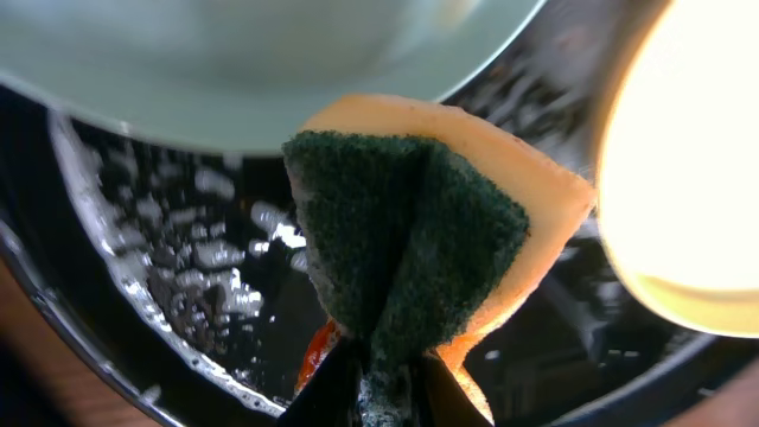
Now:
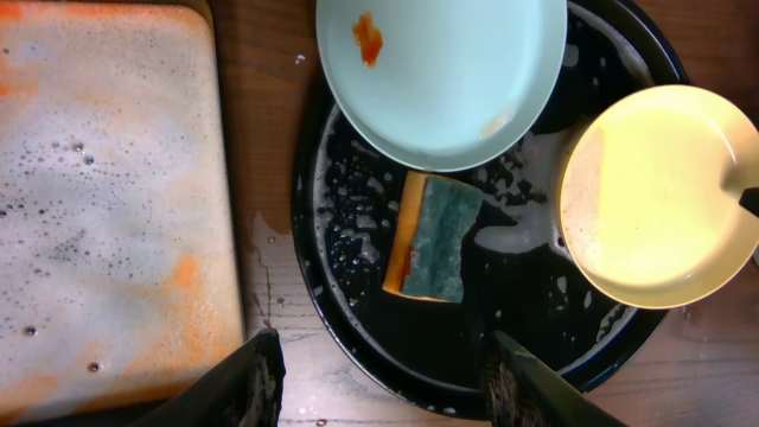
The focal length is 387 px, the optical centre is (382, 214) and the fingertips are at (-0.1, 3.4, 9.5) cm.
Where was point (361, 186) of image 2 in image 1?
[184, 190]
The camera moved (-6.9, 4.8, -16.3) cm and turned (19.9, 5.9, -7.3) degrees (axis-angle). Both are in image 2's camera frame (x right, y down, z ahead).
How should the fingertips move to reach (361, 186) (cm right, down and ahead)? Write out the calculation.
Match in image 1: (184, 190)
Lens distortion: small
With the camera's turn undone = (184, 190) rotated by (-19.9, -5.9, 7.3) degrees = (120, 299)
Disparity in x = 120 − 361 = -241 px
Pixels from centre = 120 − 382 = -262 px
Depth = (focal length × move right − pixels from centre × move ahead) ÷ disparity = (387 × (-6.9) − (-262) × (-16.3)) ÷ (-241) = (-2670.3 − 4270.6) ÷ (-241) = -6940.9 ÷ (-241) = 28.8 cm
Right of the camera = (x − centre x) × depth ÷ focal length = (361 − 382) × 28.8 ÷ 387 = -1.6 cm
Down from the camera = (y − centre y) × depth ÷ focal length = (186 − 214) × 28.8 ÷ 387 = -2.1 cm
From the fingertips = (right, down, depth) − fingertips = (-1.6, -2.1, 28.8) − (-0.1, 3.4, 9.5) = (-1.5, -5.5, 19.3) cm
Would closing now pinch that exact spot? no
